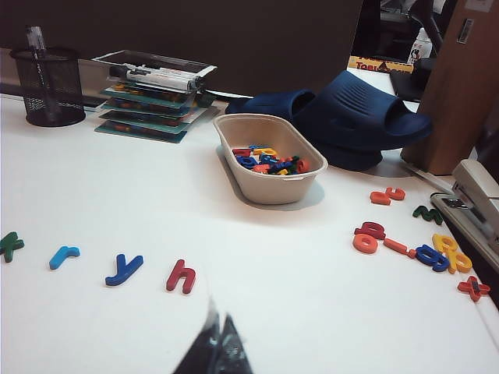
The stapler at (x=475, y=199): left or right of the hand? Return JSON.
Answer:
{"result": "right"}
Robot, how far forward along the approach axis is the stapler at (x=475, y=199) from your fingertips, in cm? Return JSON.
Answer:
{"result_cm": 27.4}
